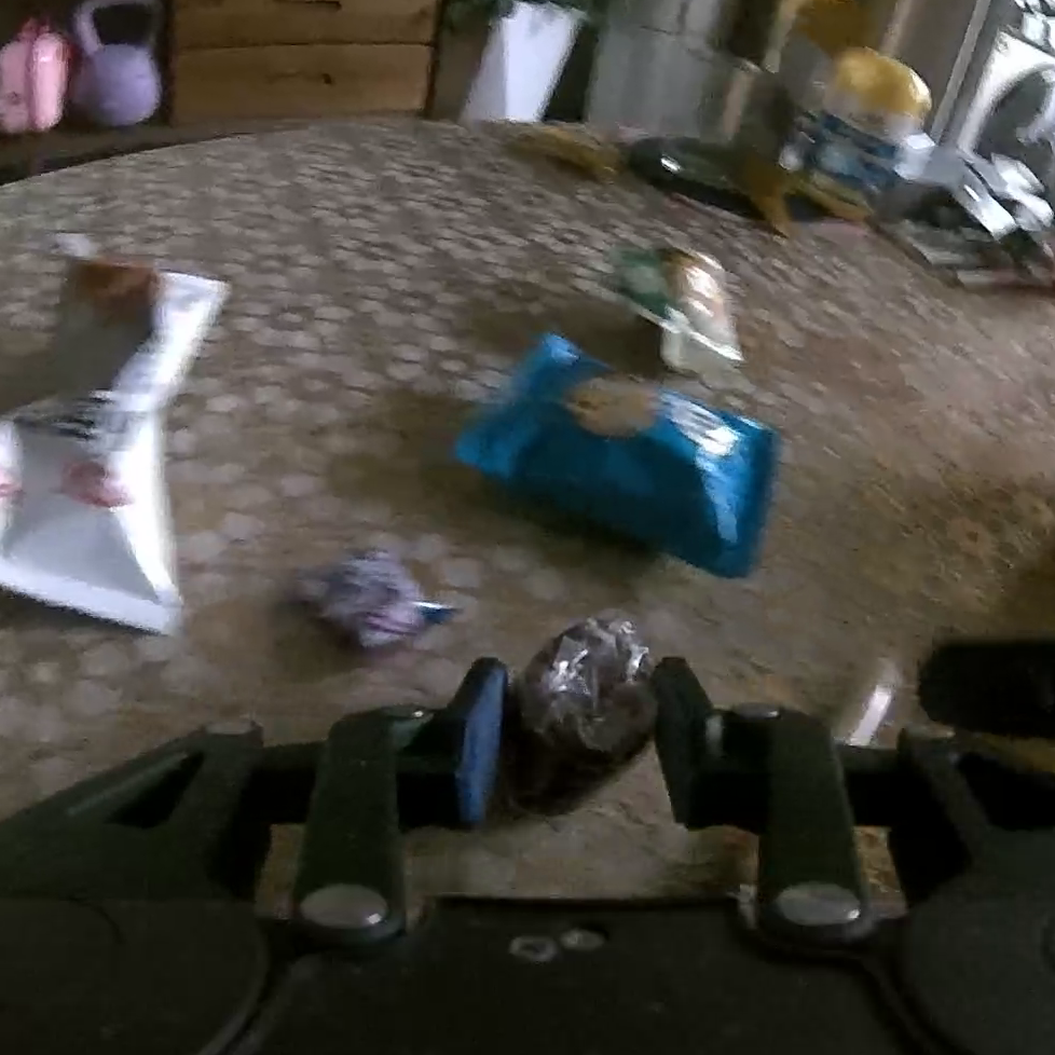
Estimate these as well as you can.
If the blue packet at [683, 476] and the white snack packet at [59, 509] were swept leftward together in the camera's view, which of the white snack packet at [59, 509] or the blue packet at [683, 476] would be at the back, liable to be bumped from behind?
the blue packet

Would the left-right distance between the white snack packet at [59, 509] and the blue packet at [683, 476] start shrinking if the white snack packet at [59, 509] rolled toward the right of the picture?
yes

